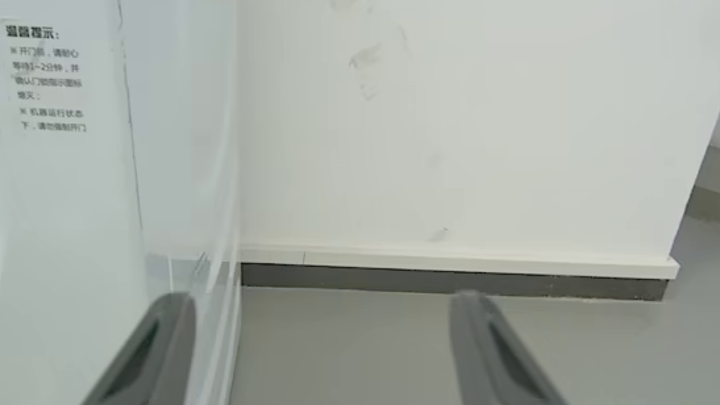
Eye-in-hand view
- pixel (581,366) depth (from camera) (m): 0.924
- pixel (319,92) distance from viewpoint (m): 0.930
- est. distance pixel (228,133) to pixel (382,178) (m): 0.328
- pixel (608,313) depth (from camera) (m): 1.051
